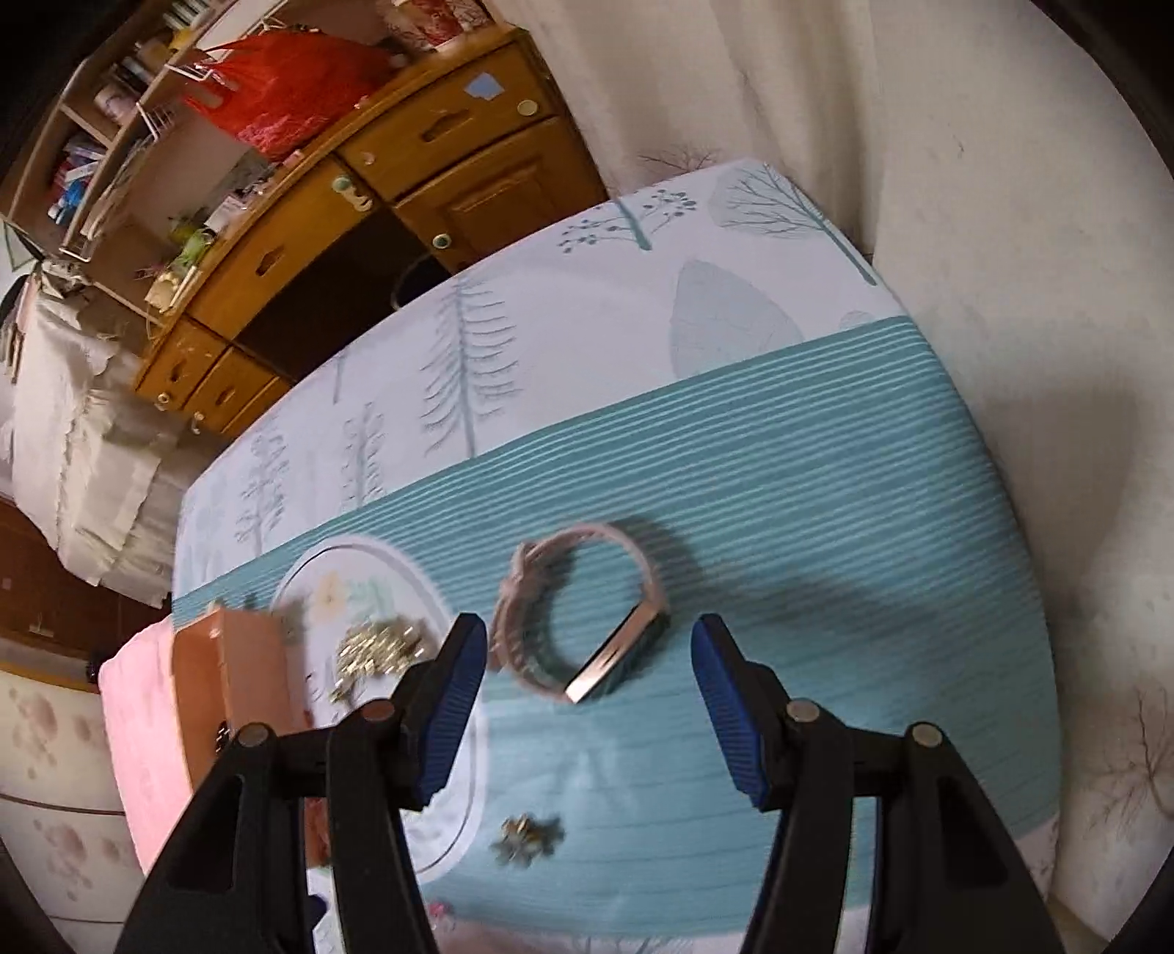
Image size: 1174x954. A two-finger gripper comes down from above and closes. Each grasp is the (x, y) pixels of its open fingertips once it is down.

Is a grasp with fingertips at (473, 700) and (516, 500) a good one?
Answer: No

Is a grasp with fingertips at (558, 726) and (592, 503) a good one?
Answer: Yes

